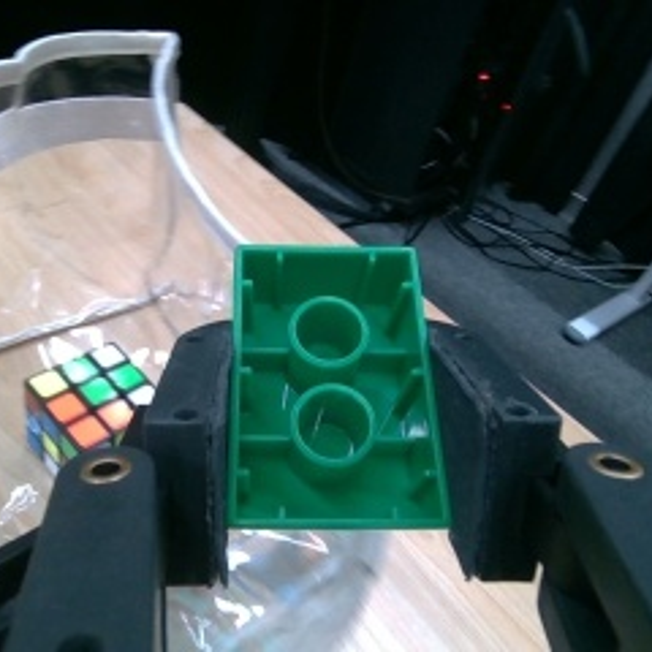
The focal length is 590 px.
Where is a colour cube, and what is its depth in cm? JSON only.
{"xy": [88, 395], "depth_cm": 31.1}
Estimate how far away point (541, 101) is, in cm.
197.2
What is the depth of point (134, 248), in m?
0.495
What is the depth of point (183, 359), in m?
0.088
